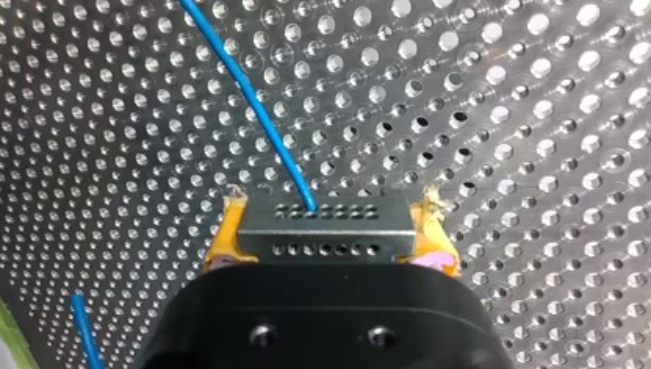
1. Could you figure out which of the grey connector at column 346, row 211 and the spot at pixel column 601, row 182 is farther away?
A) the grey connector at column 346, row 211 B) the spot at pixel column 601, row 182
B
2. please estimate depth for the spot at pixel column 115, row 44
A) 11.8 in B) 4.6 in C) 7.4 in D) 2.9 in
A
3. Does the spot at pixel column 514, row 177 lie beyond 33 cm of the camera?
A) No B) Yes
A
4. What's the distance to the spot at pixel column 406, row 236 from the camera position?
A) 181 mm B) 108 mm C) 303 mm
B
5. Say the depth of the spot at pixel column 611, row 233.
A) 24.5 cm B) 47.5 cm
A
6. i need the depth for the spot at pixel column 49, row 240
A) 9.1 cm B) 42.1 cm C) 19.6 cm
B
